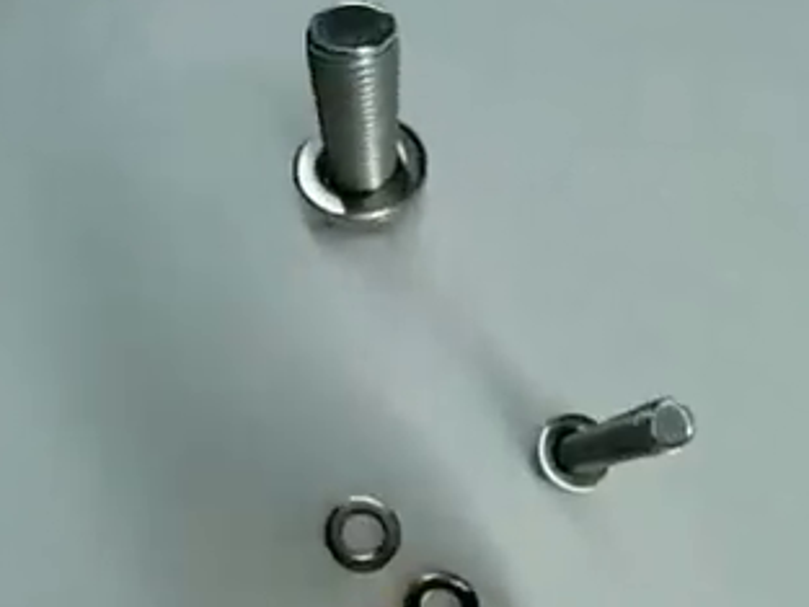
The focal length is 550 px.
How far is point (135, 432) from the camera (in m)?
0.14
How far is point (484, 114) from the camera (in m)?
0.17
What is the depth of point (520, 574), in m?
0.14
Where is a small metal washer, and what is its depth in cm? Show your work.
Pixel: (357, 507)
Edge pixels: (324, 534), (399, 534)
Size in pixels = 399 - 324 = 75 px
Actual size ≈ 1.9 cm
Depth = focal length * actual size / size in pixels = 550 * 1.9 / 75 = 13.9 cm
